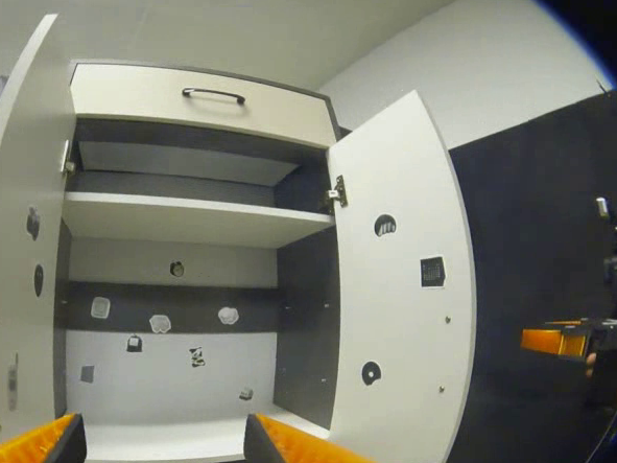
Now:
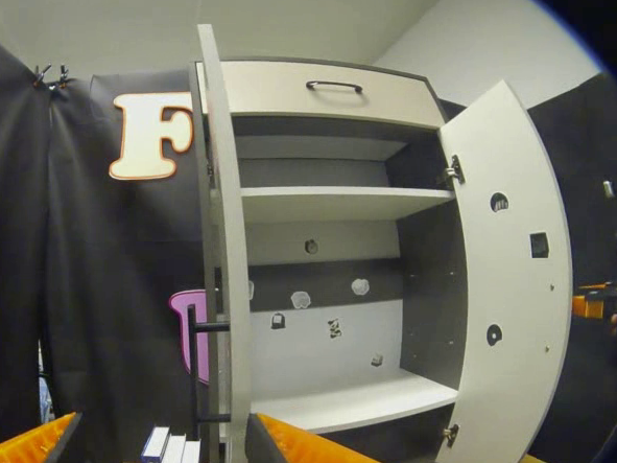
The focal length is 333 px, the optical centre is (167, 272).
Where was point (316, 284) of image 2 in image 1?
[179, 309]
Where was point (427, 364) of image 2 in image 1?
[299, 401]
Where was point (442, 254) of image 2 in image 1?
[318, 284]
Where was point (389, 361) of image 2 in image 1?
[261, 395]
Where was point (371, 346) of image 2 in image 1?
[239, 379]
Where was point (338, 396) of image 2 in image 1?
[190, 429]
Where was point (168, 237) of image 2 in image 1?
hidden
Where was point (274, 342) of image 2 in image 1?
[127, 365]
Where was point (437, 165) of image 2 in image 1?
[321, 187]
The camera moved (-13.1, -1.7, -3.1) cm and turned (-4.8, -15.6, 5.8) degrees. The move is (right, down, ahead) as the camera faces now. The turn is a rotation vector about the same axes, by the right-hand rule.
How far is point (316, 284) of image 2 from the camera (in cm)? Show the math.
Same point in image 1: (179, 309)
Lens distortion: too large to triangulate
Depth ≈ 73.0 cm
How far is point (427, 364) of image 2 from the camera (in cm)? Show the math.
Same point in image 1: (299, 401)
Lens distortion: too large to triangulate
Depth ≈ 56.5 cm
